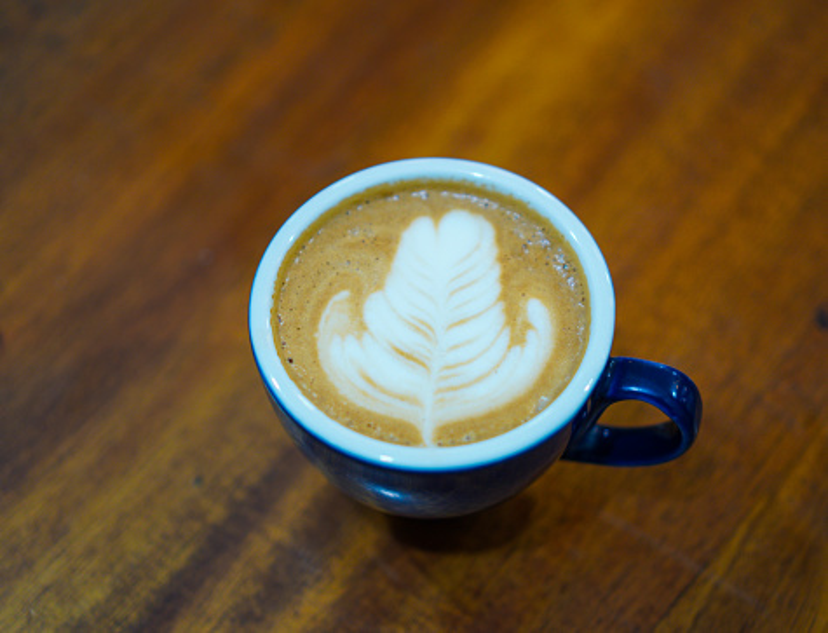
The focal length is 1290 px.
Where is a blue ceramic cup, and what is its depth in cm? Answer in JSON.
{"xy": [508, 449], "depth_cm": 30.3}
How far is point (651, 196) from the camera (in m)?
0.411
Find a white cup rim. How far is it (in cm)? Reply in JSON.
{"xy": [424, 452], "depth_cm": 30.2}
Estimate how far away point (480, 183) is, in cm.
35.6
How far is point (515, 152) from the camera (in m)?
0.420
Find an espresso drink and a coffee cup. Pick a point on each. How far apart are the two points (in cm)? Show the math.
Espresso drink: at (433, 313), depth ≈ 34.0 cm
Coffee cup: at (417, 379), depth ≈ 32.8 cm
Gap in the image plane ≈ 1.7 cm
Depth gap = 34.0 − 32.8 = 1.2 cm
Distance = √(gap in the image plane² + depth gap²) = √(1.7² + 1.2²) = 2.1 cm
